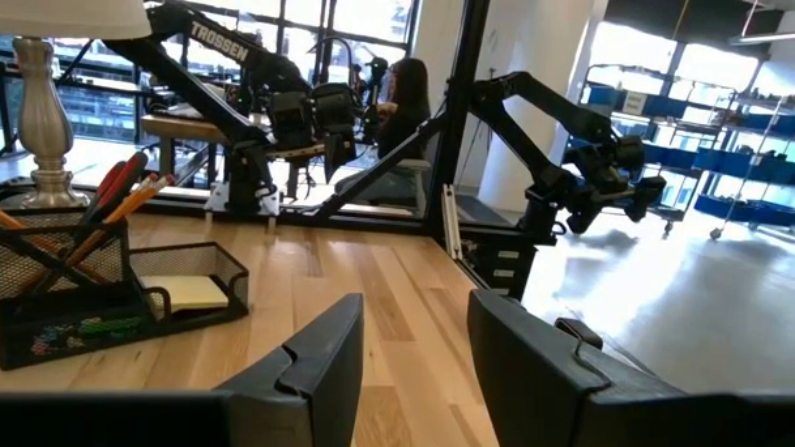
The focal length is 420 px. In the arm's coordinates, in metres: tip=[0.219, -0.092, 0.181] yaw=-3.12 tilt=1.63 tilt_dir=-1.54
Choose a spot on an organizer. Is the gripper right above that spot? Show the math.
Organizer: pixel (82, 315)
Spot straight below the gripper: below the image
Gap right in the image ~ -0.248 m
Gap up in the image ~ 0.235 m
Image right, in the arm's axes = (cos(yaw), sin(yaw)) = (cos(-3.12), sin(-3.12)) = (-1.000, -0.022)
Image up, in the arm's axes = (-sin(yaw), cos(yaw)) = (0.022, -1.000)
Move = gap right * image right + gap up * image up = -0.248 * (-1.000, -0.022) + 0.235 * (0.022, -1.000) = (0.253, -0.230) m
Goal = tip + move = (0.219, -0.092) + (0.253, -0.230) = (0.472, -0.322) m
Distance to move = sqrt(0.253**2 + (-0.230)**2) = 0.342 m
Lined up (within 0.02 m)? 0.342 >= 0.02, so no
